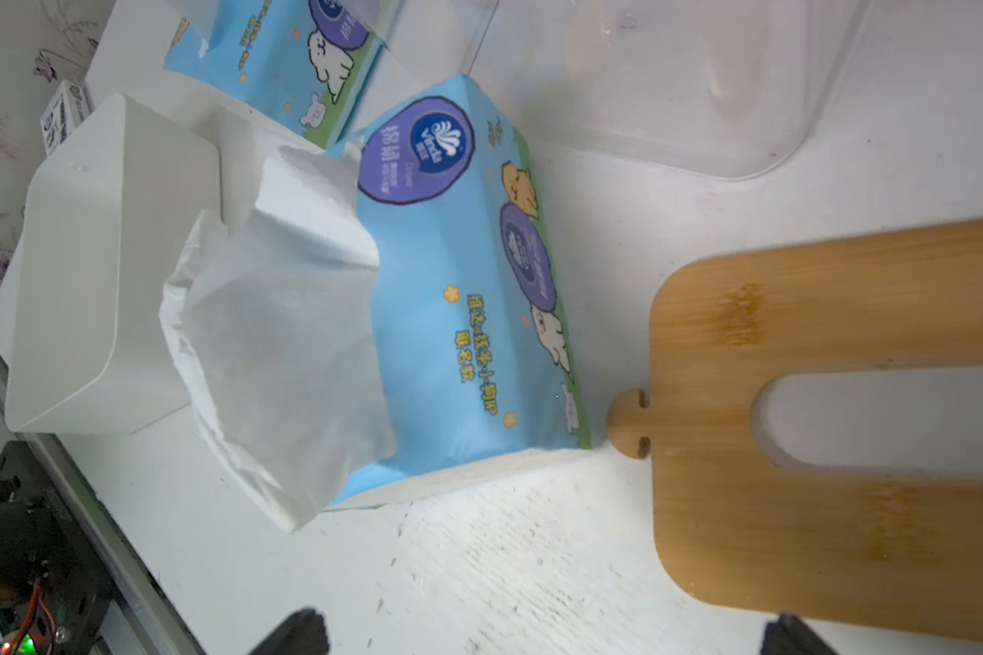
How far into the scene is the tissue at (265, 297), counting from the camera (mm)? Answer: 157 millimeters
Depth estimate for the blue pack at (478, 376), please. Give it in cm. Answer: 15.2 centimeters
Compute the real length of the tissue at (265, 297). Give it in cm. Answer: 9.6 centimeters
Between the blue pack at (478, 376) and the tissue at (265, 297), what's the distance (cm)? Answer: 7.0 centimeters
